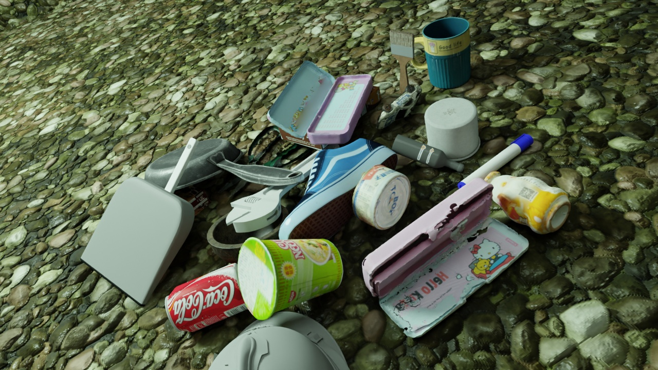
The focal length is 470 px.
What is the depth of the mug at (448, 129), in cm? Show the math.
Edges: (454, 97), (454, 161)
Actual size ~ 10.3 cm
Size in pixels = 161 - 97 = 64 px
Depth = focal length * actual size / size in pixels = 470 * 10.3 / 64 = 75.6 cm
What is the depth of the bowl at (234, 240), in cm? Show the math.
Edges: (212, 249), (285, 207)
Actual size ~ 12.4 cm
Size in pixels = sqrt((285 - 212)**2 + (249 - 207)**2) = 84 px
Depth = focal length * actual size / size in pixels = 470 * 12.4 / 84 = 69.4 cm
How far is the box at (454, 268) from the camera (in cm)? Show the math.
Edges: (363, 279), (492, 184)
Actual size ~ 19.5 cm
Size in pixels = sqrt((492 - 363)**2 + (279 - 184)**2) = 160 px
Depth = focal length * actual size / size in pixels = 470 * 19.5 / 160 = 57.3 cm
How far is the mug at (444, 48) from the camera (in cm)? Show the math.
Edges: (442, 18), (442, 88)
Actual size ~ 13.4 cm
Size in pixels = 88 - 18 = 70 px
Depth = focal length * actual size / size in pixels = 470 * 13.4 / 70 = 90.0 cm
